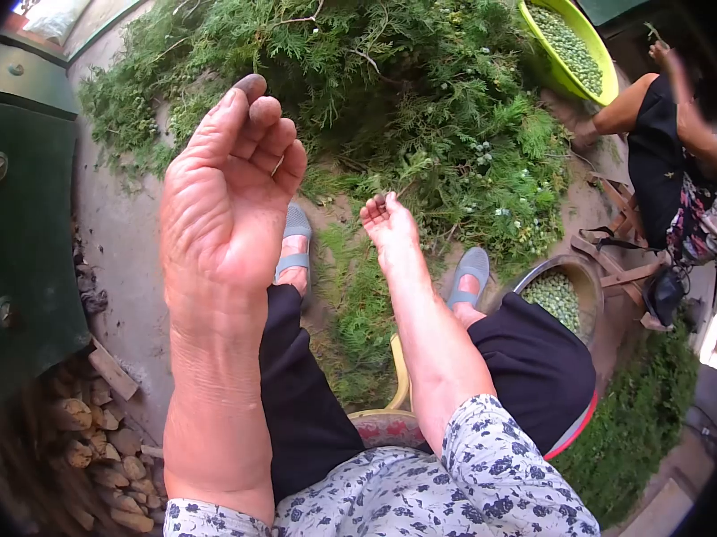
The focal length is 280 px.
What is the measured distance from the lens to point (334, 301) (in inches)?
25.30

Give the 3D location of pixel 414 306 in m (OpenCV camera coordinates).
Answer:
(0.068, 0.046, 0.327)

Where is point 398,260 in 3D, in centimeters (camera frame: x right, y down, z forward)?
(5.3, -1.0, 36.2)

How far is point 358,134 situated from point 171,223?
1.513 feet

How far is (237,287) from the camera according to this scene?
0.409 feet

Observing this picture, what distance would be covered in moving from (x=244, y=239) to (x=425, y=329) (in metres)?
0.237

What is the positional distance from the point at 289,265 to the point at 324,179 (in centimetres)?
20.6

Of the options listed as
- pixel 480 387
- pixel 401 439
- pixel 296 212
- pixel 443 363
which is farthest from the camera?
pixel 296 212

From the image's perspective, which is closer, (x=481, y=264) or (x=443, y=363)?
(x=443, y=363)

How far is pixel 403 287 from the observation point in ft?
1.134

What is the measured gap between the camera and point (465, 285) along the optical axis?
61.2 cm

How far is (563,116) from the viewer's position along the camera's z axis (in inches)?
21.49

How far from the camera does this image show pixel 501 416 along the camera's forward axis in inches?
8.33

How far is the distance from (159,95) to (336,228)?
0.621 metres

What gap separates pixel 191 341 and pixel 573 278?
0.864 metres

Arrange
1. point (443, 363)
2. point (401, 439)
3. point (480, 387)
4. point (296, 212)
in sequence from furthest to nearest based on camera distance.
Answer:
point (296, 212) → point (401, 439) → point (443, 363) → point (480, 387)

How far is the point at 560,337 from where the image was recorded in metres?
0.301

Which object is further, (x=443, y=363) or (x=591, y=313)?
(x=591, y=313)

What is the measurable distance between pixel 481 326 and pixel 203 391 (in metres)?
0.476

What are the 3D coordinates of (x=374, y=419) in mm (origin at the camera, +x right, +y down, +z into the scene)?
(28, 245, 401)

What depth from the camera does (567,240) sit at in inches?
26.71

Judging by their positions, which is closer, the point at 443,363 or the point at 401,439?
the point at 443,363

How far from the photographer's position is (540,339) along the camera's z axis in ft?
1.071
